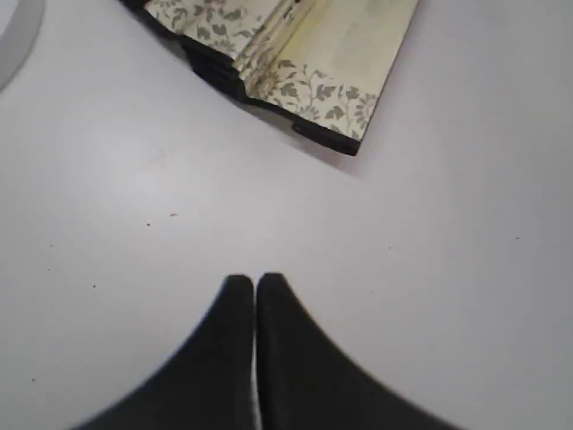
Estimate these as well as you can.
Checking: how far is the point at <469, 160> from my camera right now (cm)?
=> 29 cm
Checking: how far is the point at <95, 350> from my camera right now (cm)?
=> 24 cm
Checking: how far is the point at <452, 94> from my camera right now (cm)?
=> 29 cm
